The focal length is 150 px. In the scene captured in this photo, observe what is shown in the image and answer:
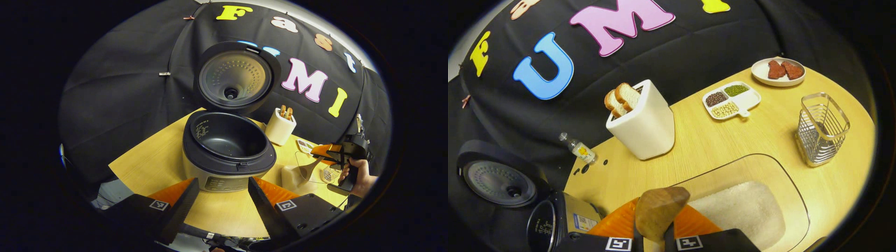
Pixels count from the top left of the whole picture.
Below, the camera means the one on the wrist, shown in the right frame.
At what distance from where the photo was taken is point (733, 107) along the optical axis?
406 millimetres

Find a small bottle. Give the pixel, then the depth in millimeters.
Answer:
[578, 147], 545 millimeters

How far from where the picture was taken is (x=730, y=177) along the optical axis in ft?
0.895

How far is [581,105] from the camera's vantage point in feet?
2.069

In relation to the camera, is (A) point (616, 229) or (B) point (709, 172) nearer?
(A) point (616, 229)

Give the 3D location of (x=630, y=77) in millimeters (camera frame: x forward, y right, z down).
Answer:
(607, -176, -242)

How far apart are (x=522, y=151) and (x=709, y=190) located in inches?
46.29

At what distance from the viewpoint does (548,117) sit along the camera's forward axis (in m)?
0.613

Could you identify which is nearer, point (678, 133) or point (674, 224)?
point (674, 224)

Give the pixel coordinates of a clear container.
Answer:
(790, 193)

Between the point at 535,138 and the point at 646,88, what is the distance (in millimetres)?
846

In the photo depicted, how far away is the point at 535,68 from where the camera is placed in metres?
0.442

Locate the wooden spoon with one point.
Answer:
(657, 213)

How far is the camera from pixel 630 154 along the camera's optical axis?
0.526 metres

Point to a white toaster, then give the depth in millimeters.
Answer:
[642,121], 342 millimeters

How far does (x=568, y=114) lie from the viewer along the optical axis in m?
0.641

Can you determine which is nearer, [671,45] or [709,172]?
[709,172]

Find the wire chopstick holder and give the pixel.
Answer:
[821, 129]

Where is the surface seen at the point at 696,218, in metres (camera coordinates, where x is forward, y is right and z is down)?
(0.089, 0.021, 0.076)

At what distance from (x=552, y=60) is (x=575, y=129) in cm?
44.6

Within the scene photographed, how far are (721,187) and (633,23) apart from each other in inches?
26.79

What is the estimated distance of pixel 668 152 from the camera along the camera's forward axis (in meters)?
0.427

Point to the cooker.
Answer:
(548, 222)
